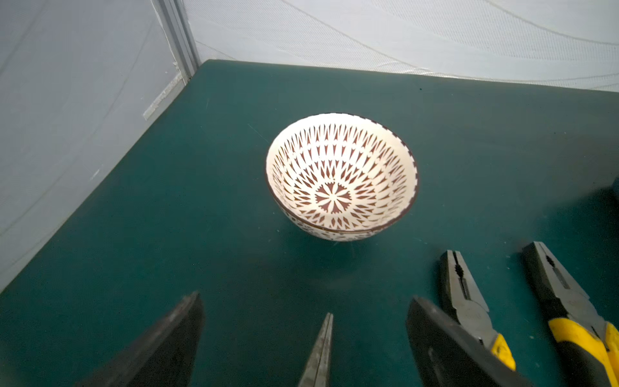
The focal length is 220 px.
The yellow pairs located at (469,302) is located 12.2cm from the end effector's fingertips.
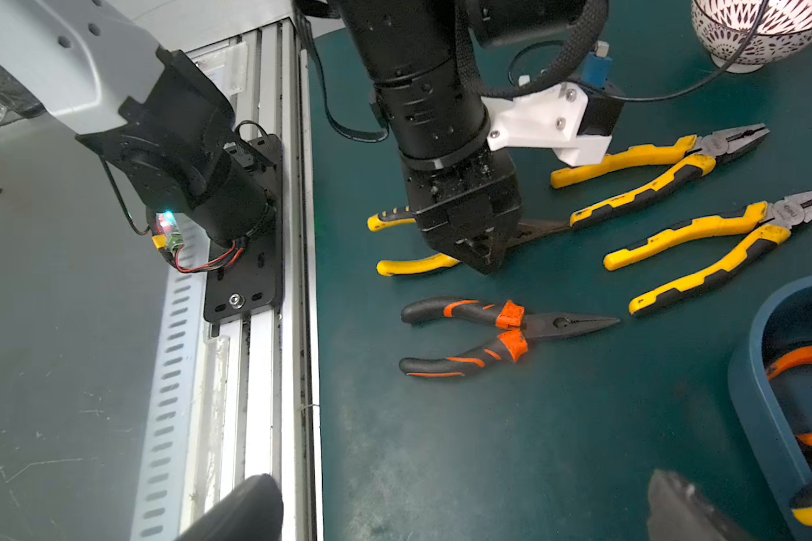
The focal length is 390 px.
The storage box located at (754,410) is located 21.4cm from the end effector's fingertips.
